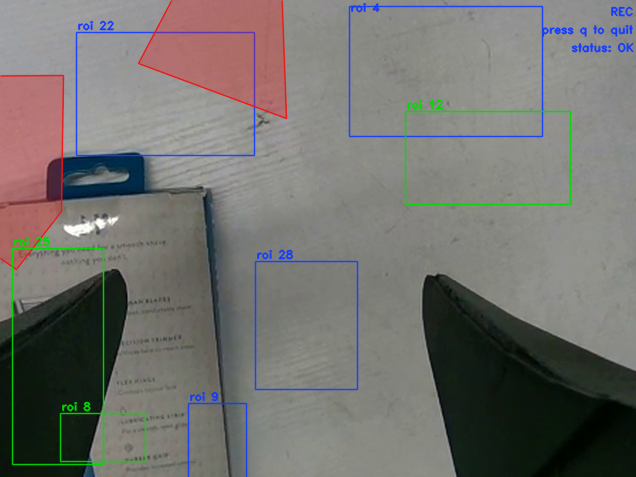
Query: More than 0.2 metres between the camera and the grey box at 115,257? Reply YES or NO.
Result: YES
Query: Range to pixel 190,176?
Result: 0.306 metres
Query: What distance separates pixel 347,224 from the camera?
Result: 0.321 metres
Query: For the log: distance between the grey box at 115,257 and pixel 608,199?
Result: 0.287 metres
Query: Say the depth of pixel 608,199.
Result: 0.344 metres
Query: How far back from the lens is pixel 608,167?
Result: 0.342 metres
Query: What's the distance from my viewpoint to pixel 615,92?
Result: 0.340 metres
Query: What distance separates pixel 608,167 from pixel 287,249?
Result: 0.202 metres
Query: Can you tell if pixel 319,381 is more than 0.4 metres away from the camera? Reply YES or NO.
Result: NO
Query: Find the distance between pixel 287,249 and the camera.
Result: 0.316 metres
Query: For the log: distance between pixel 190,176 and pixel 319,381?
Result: 0.138 metres
